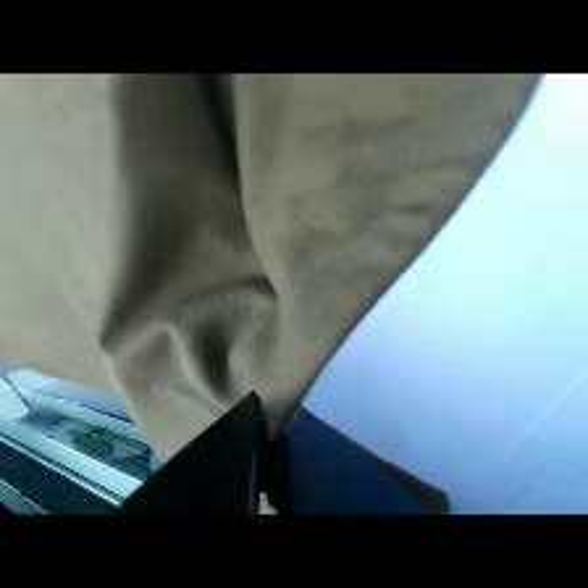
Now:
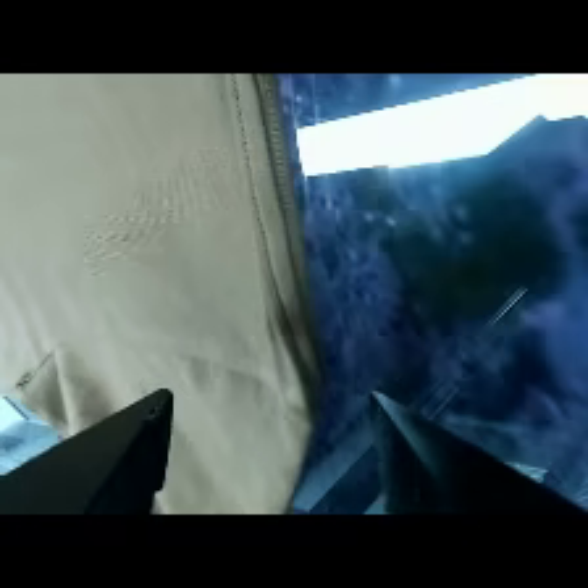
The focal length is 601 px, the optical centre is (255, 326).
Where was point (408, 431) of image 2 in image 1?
on the gripper
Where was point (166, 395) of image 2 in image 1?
on the gripper
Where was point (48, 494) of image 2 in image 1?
on the gripper
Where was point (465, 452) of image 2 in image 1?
on the gripper
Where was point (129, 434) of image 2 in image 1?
on the gripper
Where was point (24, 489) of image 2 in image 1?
on the gripper
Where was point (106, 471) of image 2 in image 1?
on the gripper
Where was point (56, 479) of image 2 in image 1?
on the gripper
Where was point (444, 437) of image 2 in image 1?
on the gripper
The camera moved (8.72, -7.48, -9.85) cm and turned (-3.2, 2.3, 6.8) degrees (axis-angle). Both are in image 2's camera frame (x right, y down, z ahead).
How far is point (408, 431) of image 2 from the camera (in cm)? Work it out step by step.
In image 1: it moves with the camera, so can't triangulate
Estimated depth ≈ 13.5 cm
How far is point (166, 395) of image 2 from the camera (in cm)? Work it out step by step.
In image 1: it moves with the camera, so can't triangulate
Estimated depth ≈ 16.1 cm
